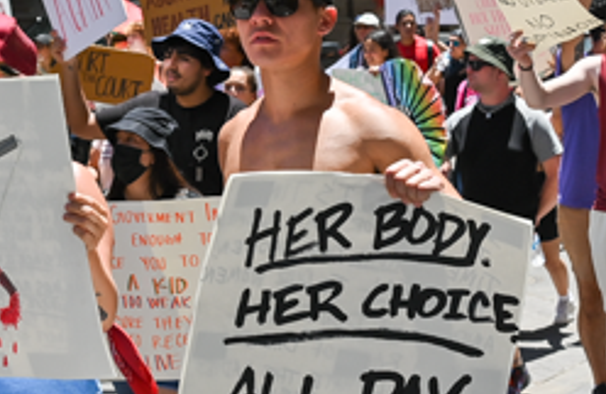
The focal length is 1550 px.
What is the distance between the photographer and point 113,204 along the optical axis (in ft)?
16.8

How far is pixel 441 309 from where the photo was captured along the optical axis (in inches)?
136

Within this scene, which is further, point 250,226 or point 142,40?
point 142,40

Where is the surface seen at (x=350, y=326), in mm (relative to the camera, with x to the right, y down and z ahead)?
(107, 291, 3489)

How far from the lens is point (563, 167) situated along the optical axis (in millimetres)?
7733

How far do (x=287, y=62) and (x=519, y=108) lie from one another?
4.45 meters

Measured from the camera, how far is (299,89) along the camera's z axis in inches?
147

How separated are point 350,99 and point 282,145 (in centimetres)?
20

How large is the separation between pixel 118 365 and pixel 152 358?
1444 mm

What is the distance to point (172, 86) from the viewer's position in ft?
19.6

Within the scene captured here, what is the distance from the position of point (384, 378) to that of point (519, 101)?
4711 millimetres

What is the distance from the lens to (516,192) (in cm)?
787

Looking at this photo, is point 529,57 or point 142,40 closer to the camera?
point 529,57

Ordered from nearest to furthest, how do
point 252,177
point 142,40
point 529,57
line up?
point 252,177 → point 529,57 → point 142,40

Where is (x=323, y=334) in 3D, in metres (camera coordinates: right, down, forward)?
(0.05, 0.31, 3.50)

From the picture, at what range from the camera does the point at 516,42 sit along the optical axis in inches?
261

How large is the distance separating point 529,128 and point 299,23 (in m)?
4.40

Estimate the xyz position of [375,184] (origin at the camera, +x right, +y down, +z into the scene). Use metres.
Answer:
(0.16, -0.03, 3.42)

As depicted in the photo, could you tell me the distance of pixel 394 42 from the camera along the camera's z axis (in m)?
13.6

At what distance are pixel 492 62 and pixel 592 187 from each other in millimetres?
846

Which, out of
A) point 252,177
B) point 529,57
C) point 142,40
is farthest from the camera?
point 142,40

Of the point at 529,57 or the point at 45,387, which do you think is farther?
the point at 529,57

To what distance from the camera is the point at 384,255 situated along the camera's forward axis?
346 centimetres
